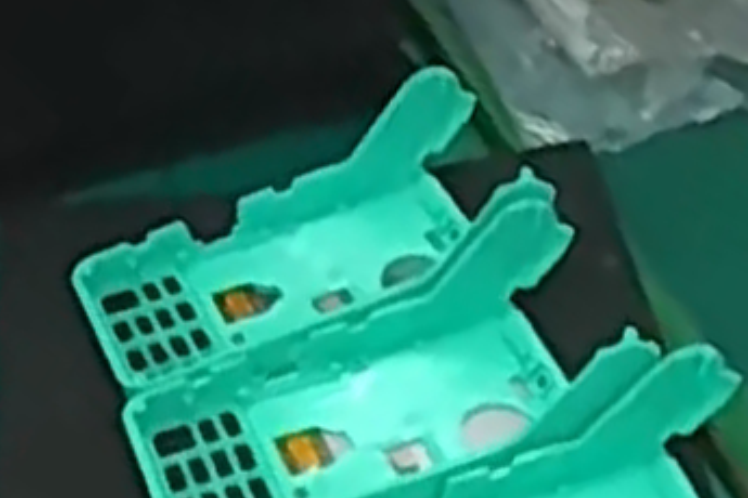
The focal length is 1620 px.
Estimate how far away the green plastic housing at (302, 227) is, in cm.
60.9
